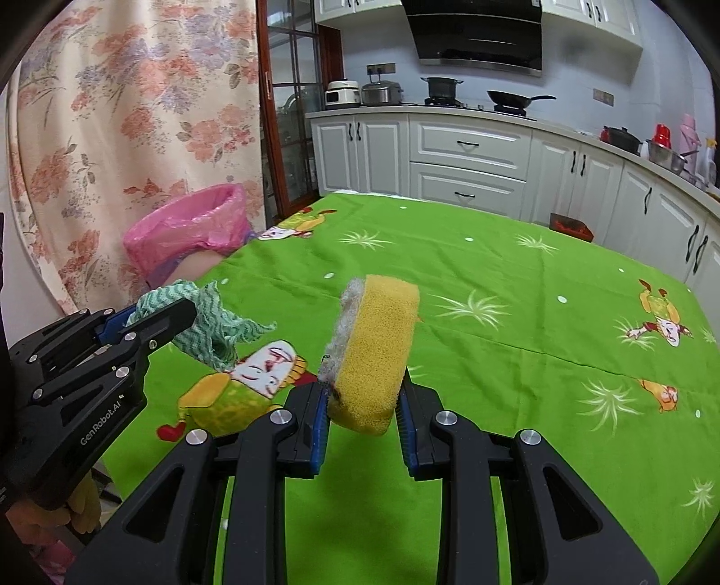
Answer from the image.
[INFO] d(the spot at pixel x=197, y=311, the spot at pixel x=494, y=249) (inches): 13.8
[INFO] closest between the spot at pixel x=335, y=117 and the spot at pixel x=434, y=469: spot at pixel x=434, y=469
[INFO] the spot at pixel x=146, y=391 camera range (inches): 7.9
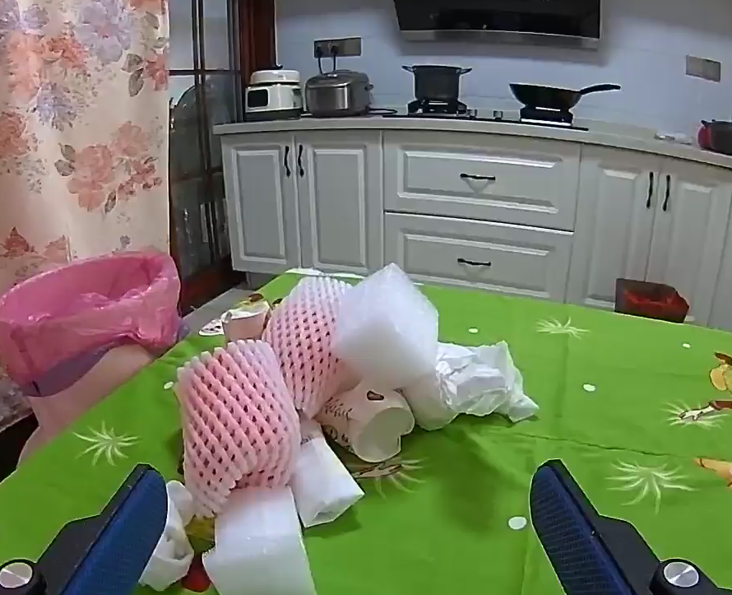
[INFO] d(the spot at pixel x=568, y=126, the spot at pixel x=653, y=224) (inches): 18.0
[INFO] closest between the spot at pixel x=388, y=583 and the spot at pixel x=472, y=188: spot at pixel x=388, y=583
[INFO] the spot at pixel x=494, y=242 camera range (inches): 73.0
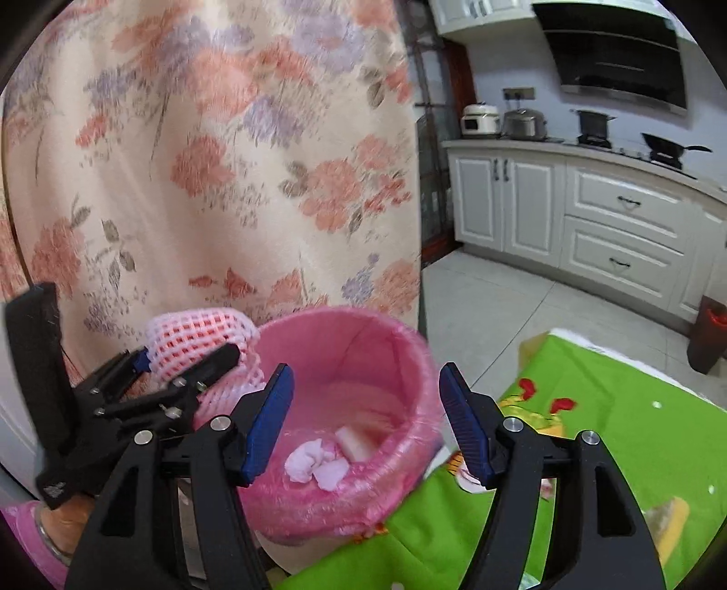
[INFO] d(the spot at pixel x=318, y=123, the spot at pixel x=240, y=162) (inches): 5.4
[INFO] closest between the spot at pixel x=225, y=439 and the spot at pixel x=240, y=162: spot at pixel x=225, y=439
[INFO] the spot at pixel x=234, y=334 camera range (inches): 7.5
